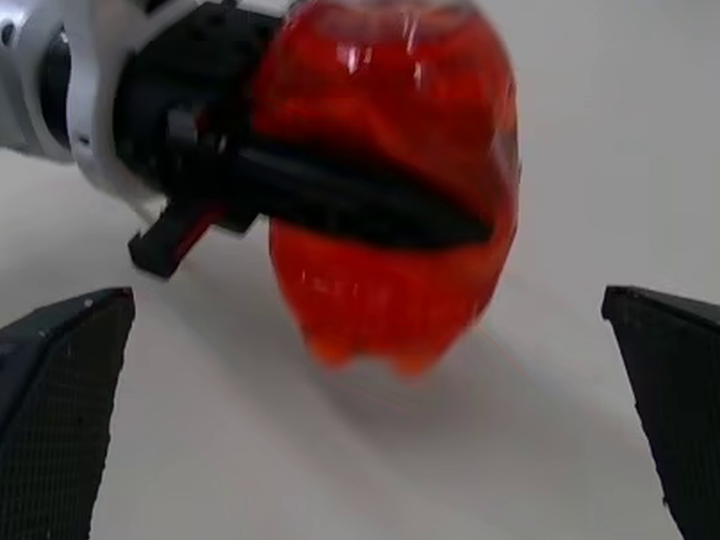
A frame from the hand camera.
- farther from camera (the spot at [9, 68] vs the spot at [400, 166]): the spot at [9, 68]
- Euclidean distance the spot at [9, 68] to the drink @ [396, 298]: 144 mm
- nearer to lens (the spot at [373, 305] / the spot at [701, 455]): the spot at [701, 455]
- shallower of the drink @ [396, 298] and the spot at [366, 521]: the drink @ [396, 298]
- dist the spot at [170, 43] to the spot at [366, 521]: 177 mm
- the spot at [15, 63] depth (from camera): 214 mm
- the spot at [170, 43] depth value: 194 mm
